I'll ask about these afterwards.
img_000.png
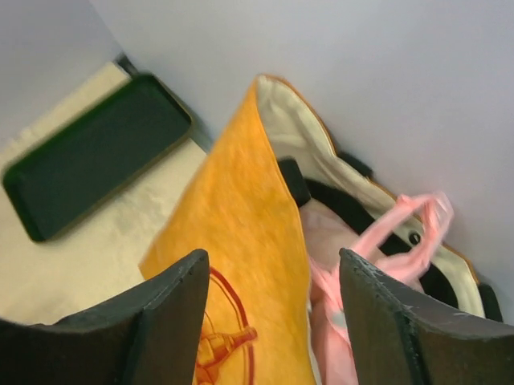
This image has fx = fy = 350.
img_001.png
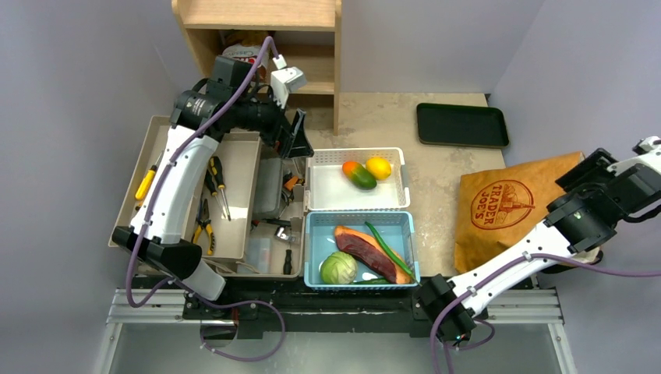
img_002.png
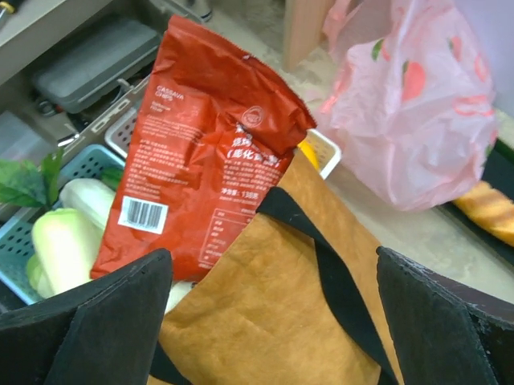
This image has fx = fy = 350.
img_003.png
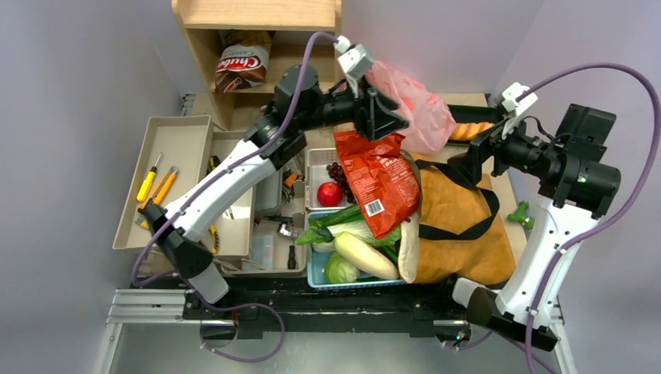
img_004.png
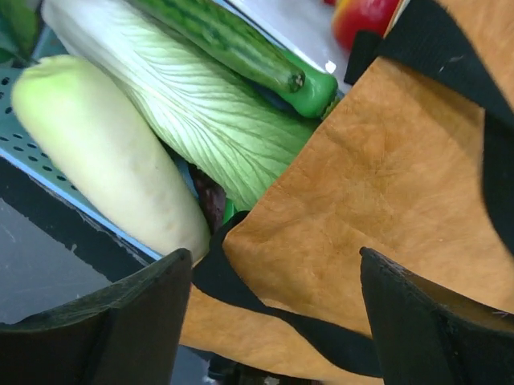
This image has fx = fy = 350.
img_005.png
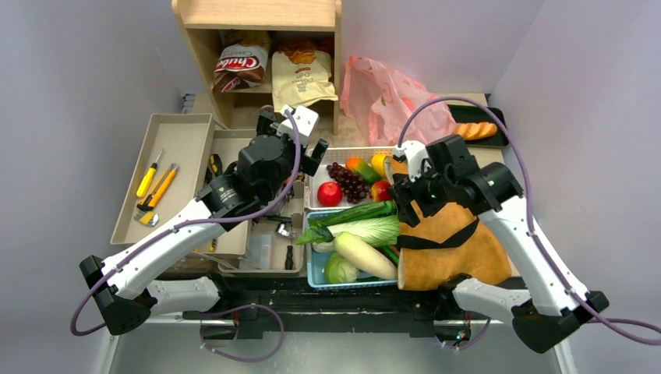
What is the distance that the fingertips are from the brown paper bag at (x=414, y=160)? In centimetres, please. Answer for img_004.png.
9.2
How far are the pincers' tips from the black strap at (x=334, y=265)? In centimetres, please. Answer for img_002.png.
18.2
